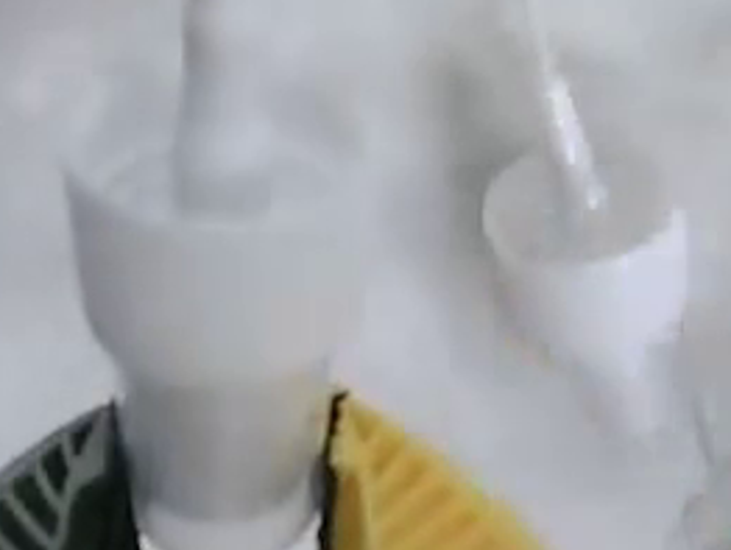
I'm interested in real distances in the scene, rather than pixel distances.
How far is point (679, 272) located from point (729, 57)?
I get 0.029 m.
How far is point (693, 87) located from point (498, 462)?
I get 0.069 m.
How far is point (37, 110) located from point (478, 180)?
I get 0.058 m.
